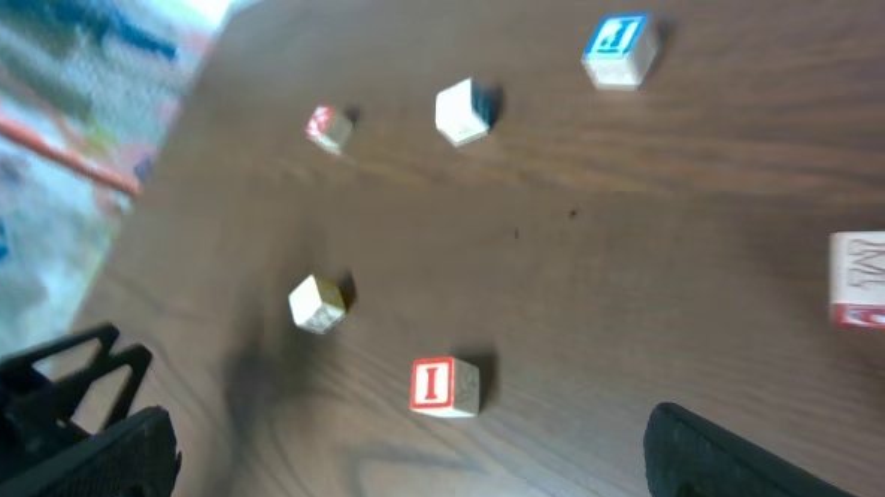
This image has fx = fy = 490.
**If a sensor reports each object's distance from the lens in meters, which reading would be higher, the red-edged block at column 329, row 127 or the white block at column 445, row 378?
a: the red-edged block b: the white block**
a

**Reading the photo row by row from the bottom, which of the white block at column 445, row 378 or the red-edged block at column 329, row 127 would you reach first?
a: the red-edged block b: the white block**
b

